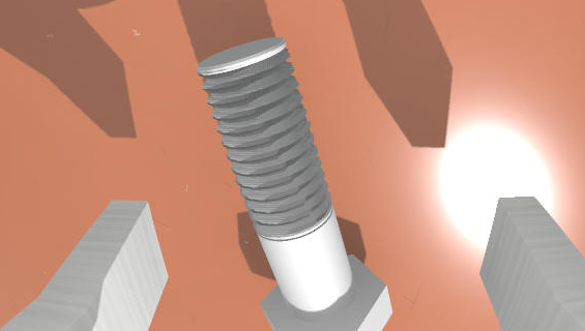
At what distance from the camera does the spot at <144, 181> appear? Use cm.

Its depth is about 12.2cm.

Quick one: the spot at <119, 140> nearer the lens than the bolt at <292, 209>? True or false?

false

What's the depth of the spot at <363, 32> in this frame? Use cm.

The depth is 9.6cm.

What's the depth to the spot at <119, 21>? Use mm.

101mm from the camera.

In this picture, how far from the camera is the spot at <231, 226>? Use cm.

12.6cm.

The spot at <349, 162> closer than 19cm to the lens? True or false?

true

